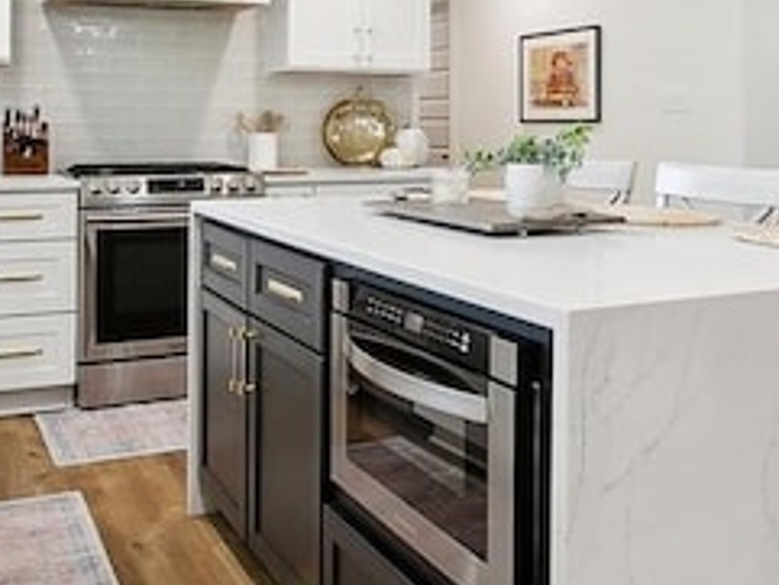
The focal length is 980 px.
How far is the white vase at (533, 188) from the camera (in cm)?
211.9
